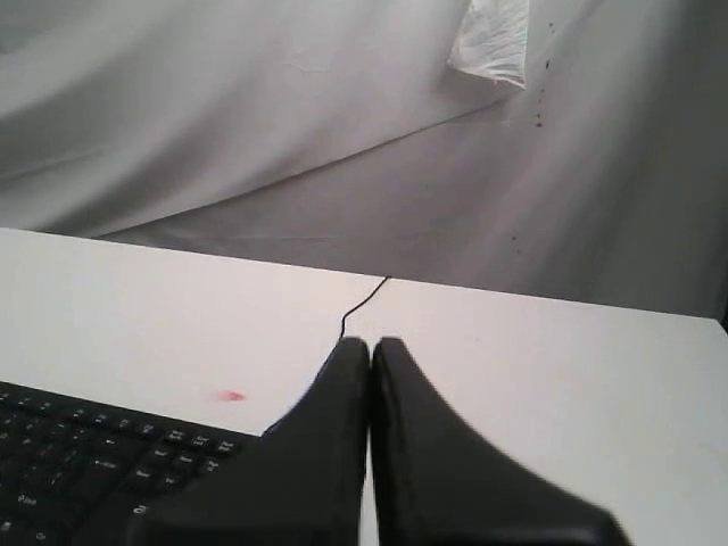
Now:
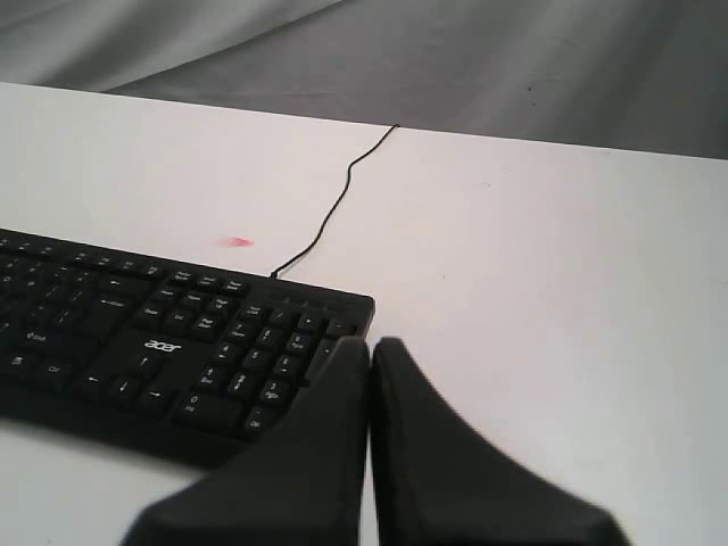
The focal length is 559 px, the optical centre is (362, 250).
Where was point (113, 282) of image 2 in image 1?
[107, 441]
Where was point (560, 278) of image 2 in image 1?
[549, 439]
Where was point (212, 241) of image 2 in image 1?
[207, 395]
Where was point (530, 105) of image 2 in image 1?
[515, 254]
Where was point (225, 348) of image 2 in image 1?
hidden
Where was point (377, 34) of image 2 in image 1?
[371, 188]
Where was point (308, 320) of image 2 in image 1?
hidden
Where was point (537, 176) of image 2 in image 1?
[523, 331]
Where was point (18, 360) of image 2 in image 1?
[7, 525]
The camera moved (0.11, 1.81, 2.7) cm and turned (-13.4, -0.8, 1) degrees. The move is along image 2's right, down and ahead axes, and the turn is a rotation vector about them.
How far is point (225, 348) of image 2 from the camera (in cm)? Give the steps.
Same point in image 1: hidden, so can't triangulate
Depth by eye: about 33.3 cm
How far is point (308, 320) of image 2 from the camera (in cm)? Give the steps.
Same point in image 1: hidden, so can't triangulate
Depth by eye: about 35.4 cm
